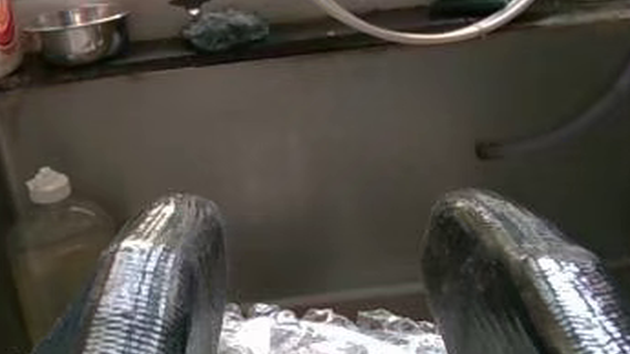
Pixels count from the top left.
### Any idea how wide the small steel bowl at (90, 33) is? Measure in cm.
6.8 centimetres

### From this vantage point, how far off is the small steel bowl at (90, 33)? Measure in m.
0.543 metres

